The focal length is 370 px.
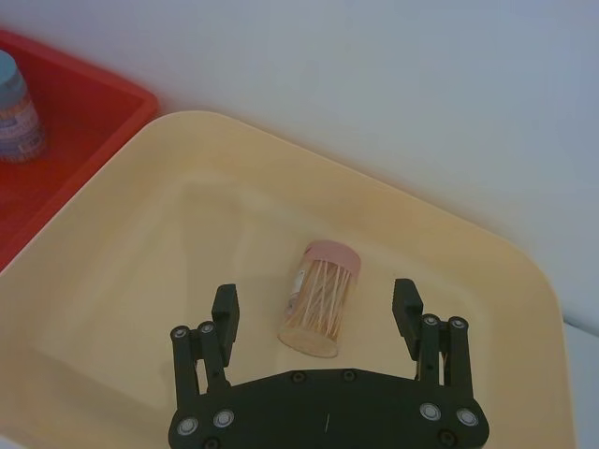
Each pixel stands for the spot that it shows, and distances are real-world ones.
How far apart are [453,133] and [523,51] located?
2.51 inches

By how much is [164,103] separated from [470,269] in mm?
307

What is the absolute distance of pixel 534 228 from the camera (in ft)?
0.937

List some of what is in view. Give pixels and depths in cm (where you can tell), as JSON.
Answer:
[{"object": "toothpick jar", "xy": [323, 281]}, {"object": "cream tray", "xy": [448, 243], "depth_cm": 30.2}]

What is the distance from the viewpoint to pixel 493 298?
0.316 m

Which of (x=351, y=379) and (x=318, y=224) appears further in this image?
(x=318, y=224)

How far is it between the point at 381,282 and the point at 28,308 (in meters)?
0.252

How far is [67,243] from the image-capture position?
0.228m

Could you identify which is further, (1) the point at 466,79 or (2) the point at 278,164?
(2) the point at 278,164

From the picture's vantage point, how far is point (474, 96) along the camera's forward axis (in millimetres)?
228

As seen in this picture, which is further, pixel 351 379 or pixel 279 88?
pixel 279 88

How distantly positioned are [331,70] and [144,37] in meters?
0.159

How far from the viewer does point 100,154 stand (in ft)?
0.840

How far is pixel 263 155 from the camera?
30.0cm

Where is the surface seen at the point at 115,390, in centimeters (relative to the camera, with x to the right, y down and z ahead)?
(-11.8, 10.6, 23.2)

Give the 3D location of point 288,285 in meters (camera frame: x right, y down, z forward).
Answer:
(-0.010, 0.050, 0.303)

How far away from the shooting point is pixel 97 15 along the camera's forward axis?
29.3 cm

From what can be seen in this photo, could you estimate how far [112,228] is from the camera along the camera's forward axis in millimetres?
269
